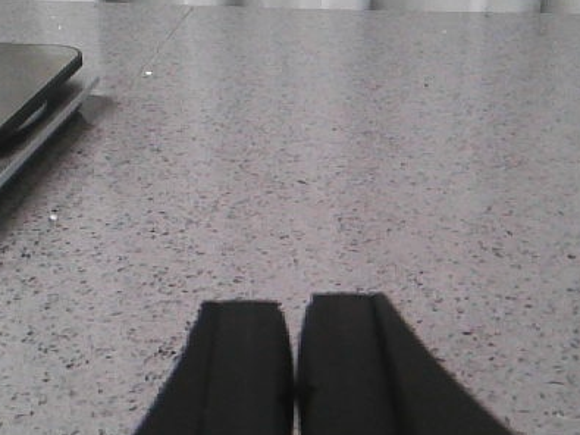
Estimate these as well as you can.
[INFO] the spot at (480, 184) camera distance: 376 mm
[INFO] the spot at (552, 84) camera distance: 508 mm
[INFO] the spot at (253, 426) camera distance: 77 mm
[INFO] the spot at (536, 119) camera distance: 454 mm
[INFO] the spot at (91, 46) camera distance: 569 mm
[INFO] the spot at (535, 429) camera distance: 234 mm
